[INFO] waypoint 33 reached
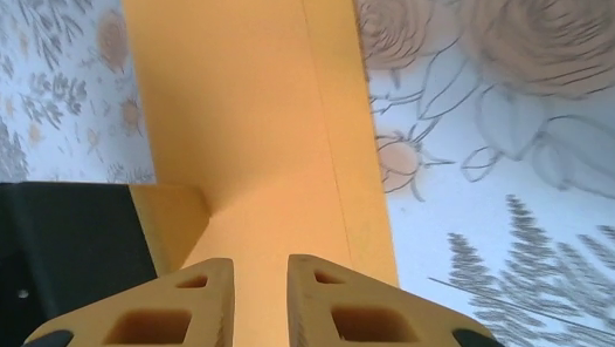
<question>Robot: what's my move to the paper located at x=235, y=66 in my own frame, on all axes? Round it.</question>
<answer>1 centimetre to the left, 1 centimetre up, 9 centimetres forward</answer>
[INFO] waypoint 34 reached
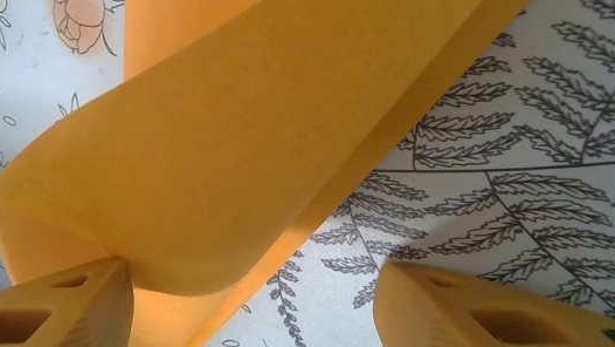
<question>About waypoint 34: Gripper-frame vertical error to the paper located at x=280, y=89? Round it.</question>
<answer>4 centimetres up</answer>
